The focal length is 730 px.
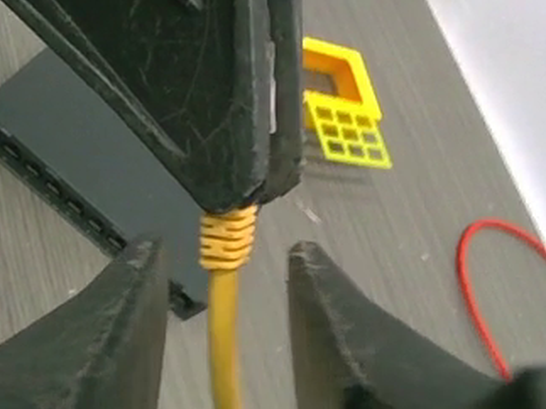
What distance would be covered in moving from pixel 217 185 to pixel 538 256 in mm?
646

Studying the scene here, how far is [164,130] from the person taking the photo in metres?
0.132

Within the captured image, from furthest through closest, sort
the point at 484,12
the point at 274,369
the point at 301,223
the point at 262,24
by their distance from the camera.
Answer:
the point at 484,12 > the point at 301,223 > the point at 274,369 > the point at 262,24

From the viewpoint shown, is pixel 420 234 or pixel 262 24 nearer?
pixel 262 24

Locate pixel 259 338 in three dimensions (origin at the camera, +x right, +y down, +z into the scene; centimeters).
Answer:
(-0.8, 7.9, 43.8)

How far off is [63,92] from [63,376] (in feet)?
1.098

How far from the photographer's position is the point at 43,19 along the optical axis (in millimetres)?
132

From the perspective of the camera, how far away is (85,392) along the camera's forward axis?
71 mm

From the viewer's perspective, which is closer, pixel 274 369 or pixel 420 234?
pixel 274 369

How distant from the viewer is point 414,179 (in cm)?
63.8

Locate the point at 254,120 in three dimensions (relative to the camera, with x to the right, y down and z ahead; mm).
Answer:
(-3, -15, 128)

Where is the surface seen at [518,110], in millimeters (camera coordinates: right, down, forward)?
(260, -101, 785)

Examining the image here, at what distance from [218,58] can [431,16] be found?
2.430 ft

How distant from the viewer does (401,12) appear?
2.537ft

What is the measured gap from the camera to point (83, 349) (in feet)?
0.285

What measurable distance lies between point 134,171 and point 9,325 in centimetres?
10.6

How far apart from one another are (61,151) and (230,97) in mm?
265

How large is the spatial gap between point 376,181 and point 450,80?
234mm

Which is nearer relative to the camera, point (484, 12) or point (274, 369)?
point (274, 369)

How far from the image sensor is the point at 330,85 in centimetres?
60.8

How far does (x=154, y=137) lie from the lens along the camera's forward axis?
13.3 centimetres

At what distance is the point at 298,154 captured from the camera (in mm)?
149

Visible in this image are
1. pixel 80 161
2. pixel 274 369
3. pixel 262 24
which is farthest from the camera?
pixel 274 369
